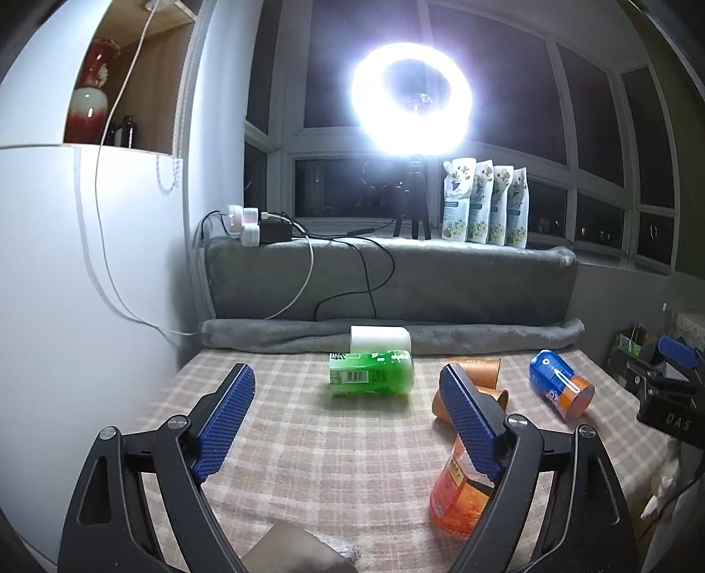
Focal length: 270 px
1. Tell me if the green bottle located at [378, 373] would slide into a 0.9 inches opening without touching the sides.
No.
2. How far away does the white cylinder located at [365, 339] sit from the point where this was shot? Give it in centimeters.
42.1 centimeters.
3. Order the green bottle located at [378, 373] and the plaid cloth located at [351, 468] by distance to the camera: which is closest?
The plaid cloth.
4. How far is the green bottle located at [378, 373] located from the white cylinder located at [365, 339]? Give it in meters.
0.074 meters.
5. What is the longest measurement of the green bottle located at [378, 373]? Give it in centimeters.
11.4 centimeters.
